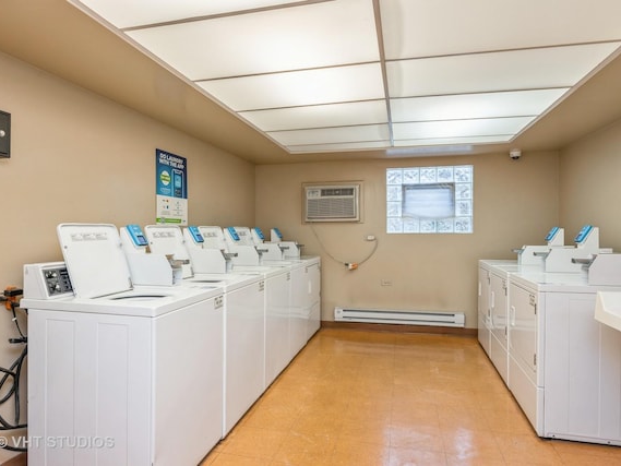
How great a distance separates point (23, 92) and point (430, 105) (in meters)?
2.53

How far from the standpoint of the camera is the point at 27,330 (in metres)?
1.87

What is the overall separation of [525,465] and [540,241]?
3098 mm

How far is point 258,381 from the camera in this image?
2.76 meters

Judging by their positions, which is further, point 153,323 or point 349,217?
point 349,217

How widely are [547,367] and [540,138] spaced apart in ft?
8.04

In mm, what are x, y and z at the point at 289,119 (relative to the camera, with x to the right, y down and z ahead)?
(-170, -930, 3018)

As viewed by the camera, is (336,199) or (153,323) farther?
(336,199)

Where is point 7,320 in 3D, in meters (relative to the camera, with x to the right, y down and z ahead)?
(-1.60, 0.46, 1.94)

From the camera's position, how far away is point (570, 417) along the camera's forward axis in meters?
2.23

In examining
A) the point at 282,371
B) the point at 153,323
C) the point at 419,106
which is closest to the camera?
the point at 153,323

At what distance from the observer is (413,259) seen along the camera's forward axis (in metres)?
4.72

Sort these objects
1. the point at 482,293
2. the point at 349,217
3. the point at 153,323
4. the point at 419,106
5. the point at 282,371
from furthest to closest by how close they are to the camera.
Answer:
the point at 349,217 > the point at 482,293 > the point at 282,371 > the point at 419,106 > the point at 153,323

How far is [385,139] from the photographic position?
3646 millimetres

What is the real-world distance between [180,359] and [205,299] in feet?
1.14

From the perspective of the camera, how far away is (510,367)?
293 cm

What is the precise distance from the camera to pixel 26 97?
2039 millimetres

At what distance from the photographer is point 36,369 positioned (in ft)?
5.80

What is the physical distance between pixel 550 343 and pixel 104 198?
305 centimetres

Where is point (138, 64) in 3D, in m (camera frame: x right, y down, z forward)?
(-0.97, -0.95, 2.07)

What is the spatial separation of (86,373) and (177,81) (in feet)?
5.64

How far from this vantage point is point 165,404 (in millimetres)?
1673
